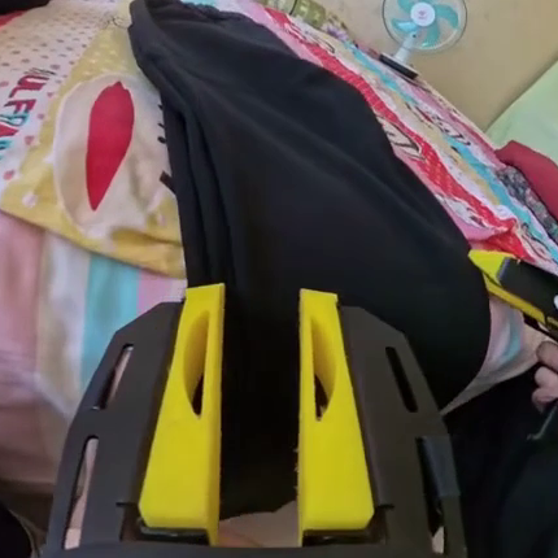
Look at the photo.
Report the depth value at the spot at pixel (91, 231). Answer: approx. 7 inches
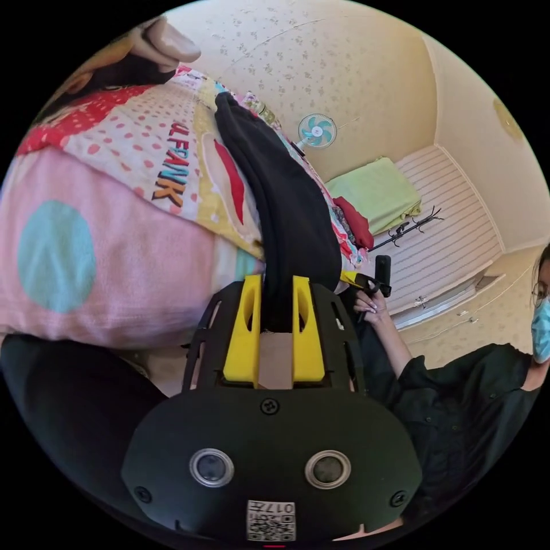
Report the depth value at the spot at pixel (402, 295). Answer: approx. 83 inches
